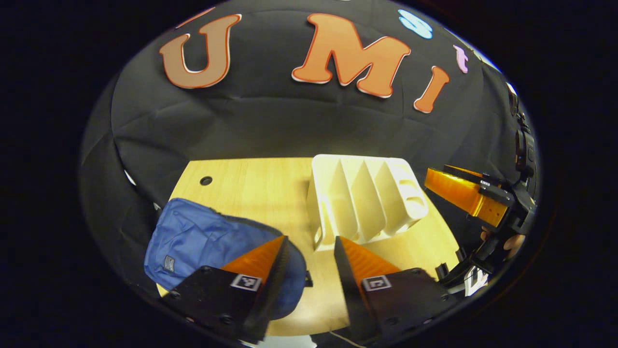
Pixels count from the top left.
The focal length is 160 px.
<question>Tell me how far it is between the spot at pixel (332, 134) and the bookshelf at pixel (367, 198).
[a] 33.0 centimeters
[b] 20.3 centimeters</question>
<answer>a</answer>
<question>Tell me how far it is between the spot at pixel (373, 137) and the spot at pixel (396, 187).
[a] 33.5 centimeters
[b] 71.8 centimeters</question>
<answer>a</answer>
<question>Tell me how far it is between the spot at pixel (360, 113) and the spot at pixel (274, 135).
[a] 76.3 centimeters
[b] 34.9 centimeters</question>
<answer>b</answer>
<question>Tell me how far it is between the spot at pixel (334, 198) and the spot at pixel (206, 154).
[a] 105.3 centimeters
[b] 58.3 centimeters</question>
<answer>b</answer>
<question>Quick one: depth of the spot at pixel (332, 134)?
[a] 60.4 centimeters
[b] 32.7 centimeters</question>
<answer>a</answer>
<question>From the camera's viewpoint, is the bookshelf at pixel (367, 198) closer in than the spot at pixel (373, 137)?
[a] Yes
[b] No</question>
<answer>a</answer>
